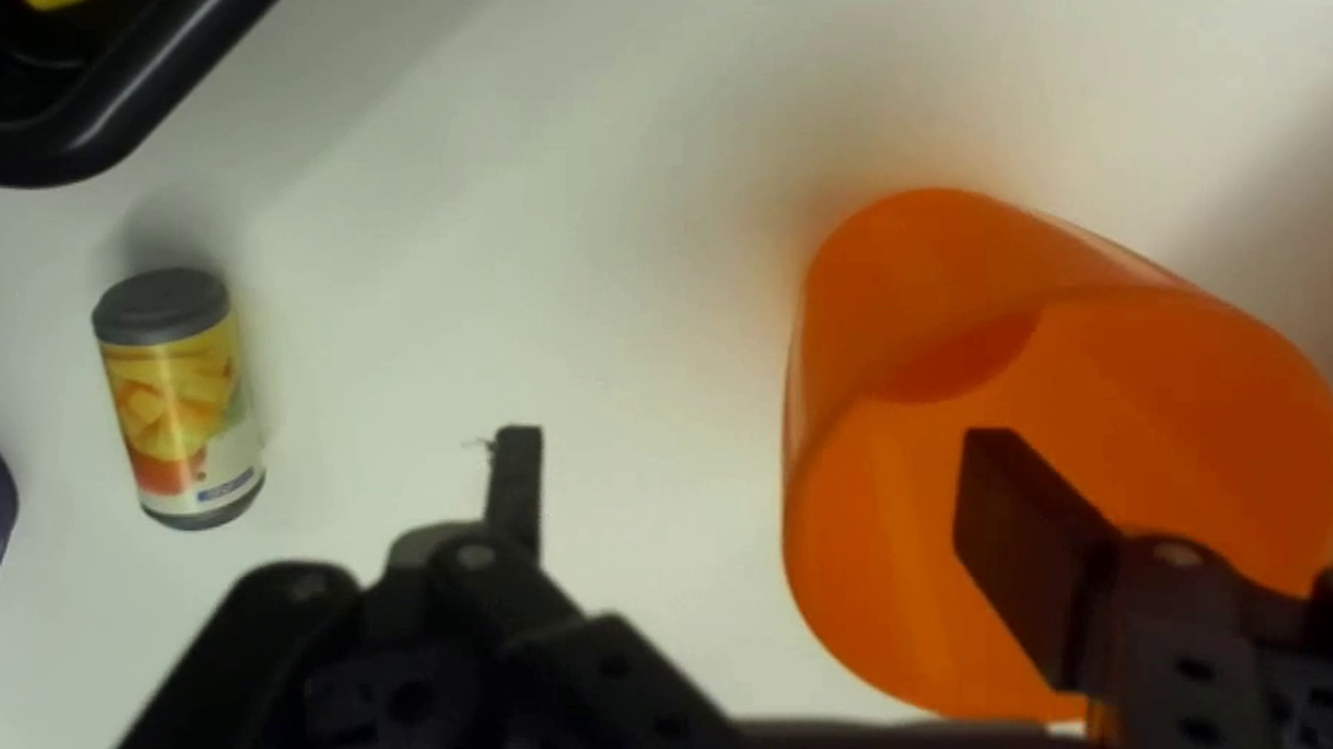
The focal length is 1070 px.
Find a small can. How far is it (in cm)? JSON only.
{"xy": [178, 402], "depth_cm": 22.0}
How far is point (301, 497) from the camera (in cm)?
26.1
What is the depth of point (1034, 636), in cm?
14.0
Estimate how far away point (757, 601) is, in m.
0.268
